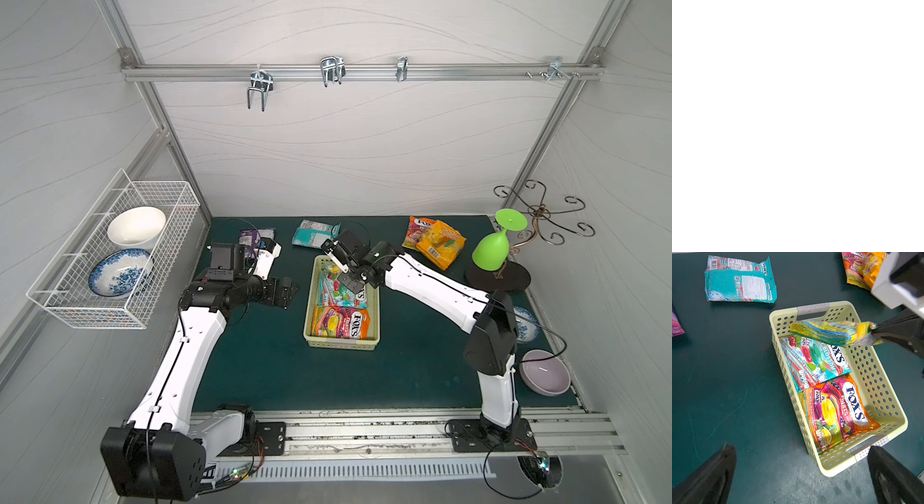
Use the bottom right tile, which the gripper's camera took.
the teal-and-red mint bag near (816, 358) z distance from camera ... 0.341 meters
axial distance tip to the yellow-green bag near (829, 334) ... 0.154 meters
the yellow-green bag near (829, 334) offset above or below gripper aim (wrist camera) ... up by 0.042 meters
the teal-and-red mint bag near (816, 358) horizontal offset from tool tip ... right by 0.035 meters
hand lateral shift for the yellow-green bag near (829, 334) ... right by 0.042 meters
